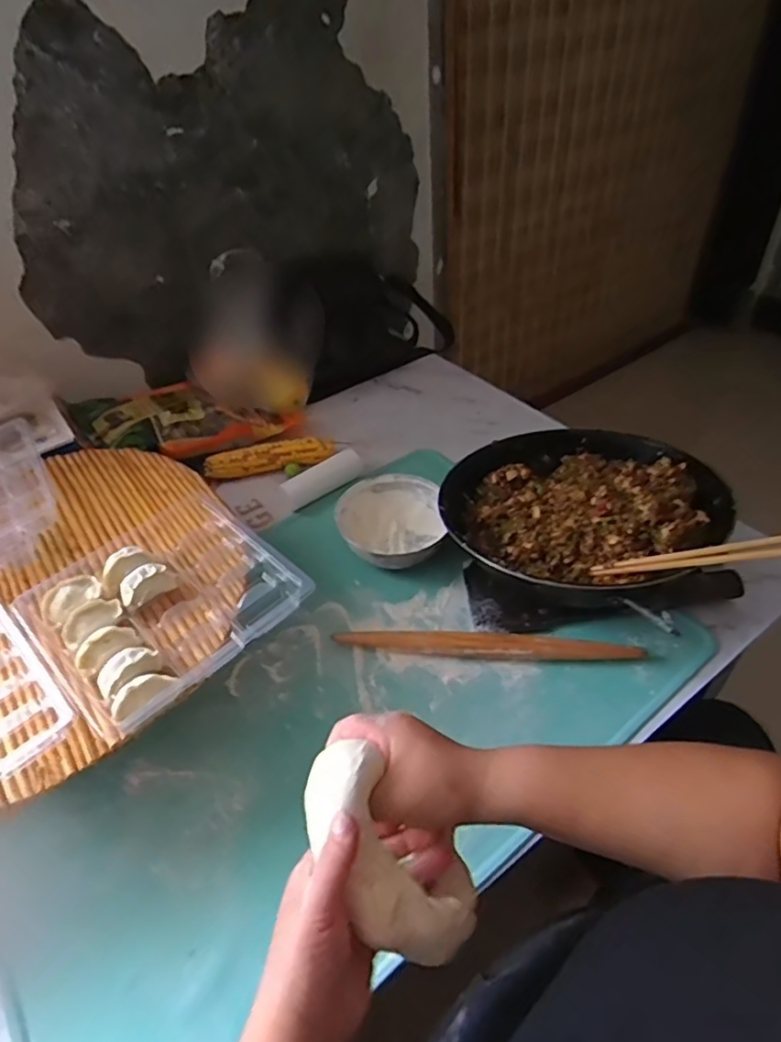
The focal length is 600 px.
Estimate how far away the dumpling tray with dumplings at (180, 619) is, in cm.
57.1
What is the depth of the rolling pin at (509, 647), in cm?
64.2
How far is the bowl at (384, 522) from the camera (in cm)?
76.7
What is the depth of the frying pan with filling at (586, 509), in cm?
70.4
